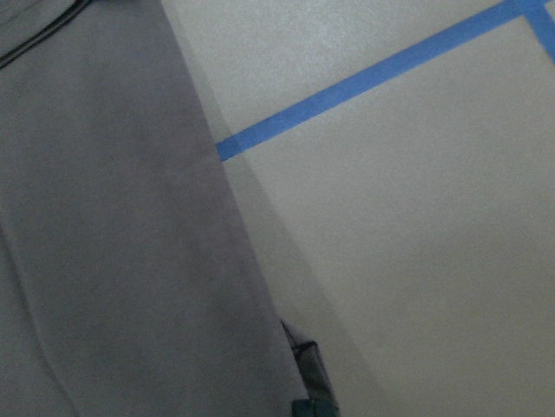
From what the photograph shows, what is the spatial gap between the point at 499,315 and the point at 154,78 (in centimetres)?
19.6

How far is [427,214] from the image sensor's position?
0.177m

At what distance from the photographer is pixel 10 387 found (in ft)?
0.640

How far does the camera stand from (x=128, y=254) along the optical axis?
0.639ft

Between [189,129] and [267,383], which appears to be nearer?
[267,383]

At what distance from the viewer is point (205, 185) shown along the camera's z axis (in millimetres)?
194

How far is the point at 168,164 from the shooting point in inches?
7.75

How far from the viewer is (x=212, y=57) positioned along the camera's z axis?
0.206 metres

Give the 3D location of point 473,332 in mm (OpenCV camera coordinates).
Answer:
(82, 52, 168)

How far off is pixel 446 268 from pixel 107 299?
0.157 metres

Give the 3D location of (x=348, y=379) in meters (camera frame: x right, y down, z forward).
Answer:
(0.030, 0.074, 0.173)

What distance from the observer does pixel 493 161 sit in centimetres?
17.6

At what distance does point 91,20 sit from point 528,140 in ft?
0.746

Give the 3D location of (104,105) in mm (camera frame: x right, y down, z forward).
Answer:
(-90, -53, 207)

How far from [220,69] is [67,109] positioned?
8.4 cm

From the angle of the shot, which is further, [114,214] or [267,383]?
[114,214]

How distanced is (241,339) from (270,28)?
152 millimetres

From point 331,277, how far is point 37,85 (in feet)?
0.611

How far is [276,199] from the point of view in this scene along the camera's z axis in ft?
0.622

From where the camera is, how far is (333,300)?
0.586 feet
